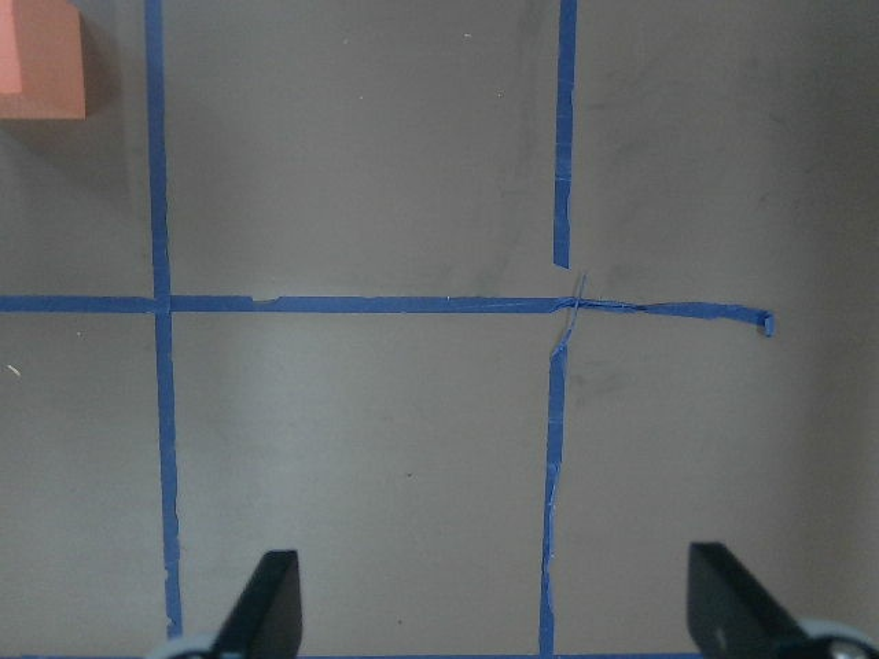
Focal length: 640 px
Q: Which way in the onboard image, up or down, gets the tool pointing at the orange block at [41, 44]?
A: up
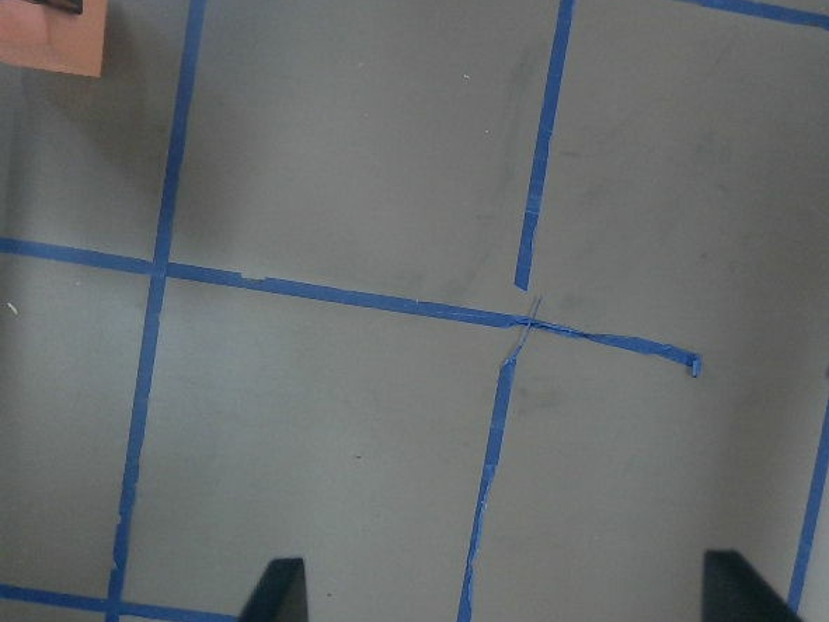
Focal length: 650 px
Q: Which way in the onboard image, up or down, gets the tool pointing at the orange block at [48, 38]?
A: up
